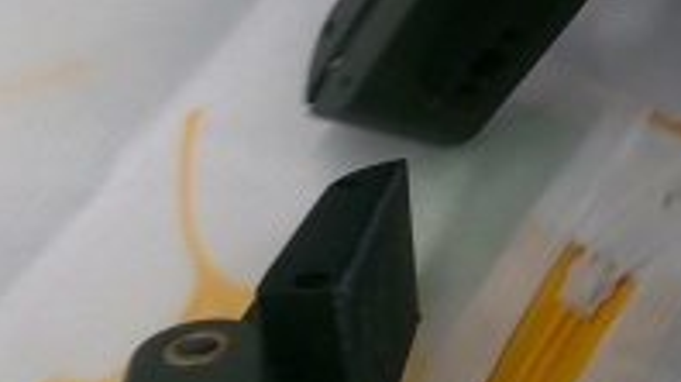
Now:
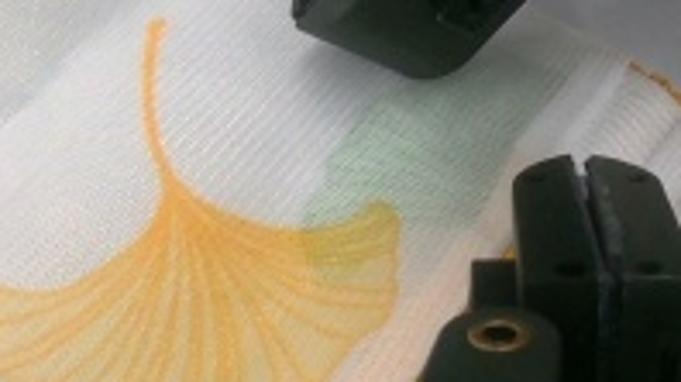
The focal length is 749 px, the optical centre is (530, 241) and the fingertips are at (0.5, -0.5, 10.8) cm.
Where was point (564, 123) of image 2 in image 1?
[583, 182]
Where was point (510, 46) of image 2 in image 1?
[536, 101]
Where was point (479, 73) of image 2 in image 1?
[500, 136]
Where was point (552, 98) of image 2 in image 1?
[573, 156]
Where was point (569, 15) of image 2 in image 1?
[592, 68]
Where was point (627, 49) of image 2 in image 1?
[650, 101]
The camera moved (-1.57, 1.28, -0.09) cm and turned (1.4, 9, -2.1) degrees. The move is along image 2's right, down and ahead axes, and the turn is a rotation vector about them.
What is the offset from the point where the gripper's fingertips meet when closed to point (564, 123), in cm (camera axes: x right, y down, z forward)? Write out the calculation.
In image 1: (583, 182)
Lens distortion: small
Without the rotation = (583, 182) rotated by (-1.4, -9, 2.1) degrees = (467, 200)
Disparity in x = 467 − 564 = -97 px
Pixels from centre = 467 − 530 = -63 px
Depth = (focal length × move right − pixels from centre × move ahead) ÷ disparity = (749 × (-1.57) − (-63) × (-0.09)) ÷ (-97) = (-1175.93 − 5.67) ÷ (-97) = -1181.6 ÷ (-97) = 12.2 cm
Right of the camera = (x − centre x) × depth ÷ focal length = (564 − 530) × 12.2 ÷ 749 = 0.6 cm
Down from the camera = (y − centre y) × depth ÷ focal length = (123 − 241) × 12.2 ÷ 749 = -1.9 cm
Offset = (right, down, depth) − fingertips = (0.6, -1.9, 12.2) − (0.5, -0.5, 10.8) = (0.1, -1.4, 1.4) cm
Between the fingers? no
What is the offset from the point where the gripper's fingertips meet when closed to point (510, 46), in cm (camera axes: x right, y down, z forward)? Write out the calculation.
In image 1: (536, 101)
Lens distortion: small
Without the rotation = (536, 101) rotated by (-1.4, -9, 2.1) degrees = (423, 117)
Disparity in x = 423 − 510 = -87 px
Pixels from centre = 423 − 530 = -107 px
Depth = (focal length × move right − pixels from centre × move ahead) ÷ disparity = (749 × (-1.57) − (-107) × (-0.09)) ÷ (-87) = (-1175.93 − 9.63) ÷ (-87) = -1185.56 ÷ (-87) = 13.6 cm
Right of the camera = (x − centre x) × depth ÷ focal length = (510 − 530) × 13.6 ÷ 749 = -0.4 cm
Down from the camera = (y − centre y) × depth ÷ focal length = (46 − 241) × 13.6 ÷ 749 = -3.5 cm
Offset = (right, down, depth) − fingertips = (-0.4, -3.5, 13.6) − (0.5, -0.5, 10.8) = (-0.9, -3.0, 2.8) cm
Between the fingers? no
